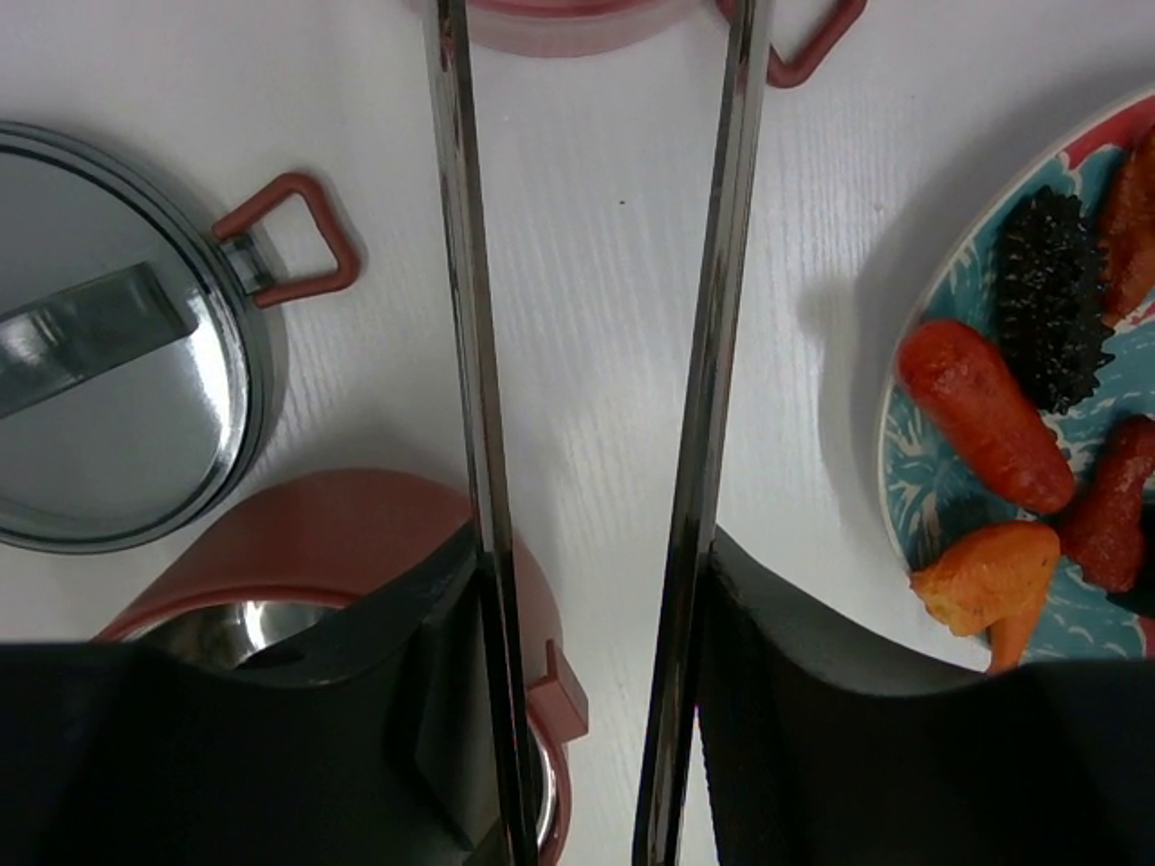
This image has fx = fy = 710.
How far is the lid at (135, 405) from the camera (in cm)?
24.6
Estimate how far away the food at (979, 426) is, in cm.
20.4
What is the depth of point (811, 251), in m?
0.24
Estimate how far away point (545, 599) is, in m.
0.26
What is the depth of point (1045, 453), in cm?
22.5
